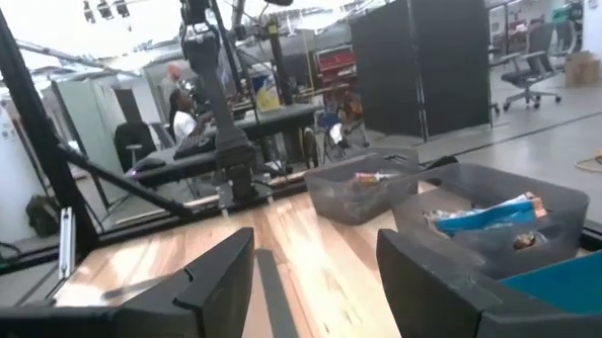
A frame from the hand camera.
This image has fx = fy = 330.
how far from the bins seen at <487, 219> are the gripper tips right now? around 35.8 centimeters
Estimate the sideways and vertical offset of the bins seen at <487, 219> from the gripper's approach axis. right by 22.7 centimeters / down by 11.7 centimeters
